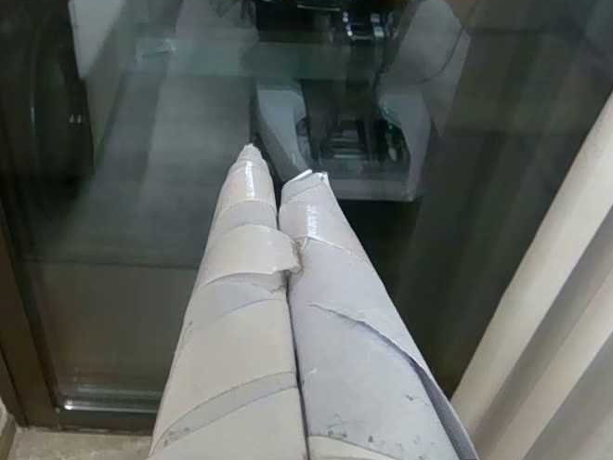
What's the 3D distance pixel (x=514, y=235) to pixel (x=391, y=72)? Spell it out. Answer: Thirty-three centimetres.
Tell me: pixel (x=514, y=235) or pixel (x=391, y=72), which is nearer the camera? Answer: Pixel (x=391, y=72).
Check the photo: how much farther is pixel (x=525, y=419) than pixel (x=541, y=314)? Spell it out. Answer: Thirteen centimetres.
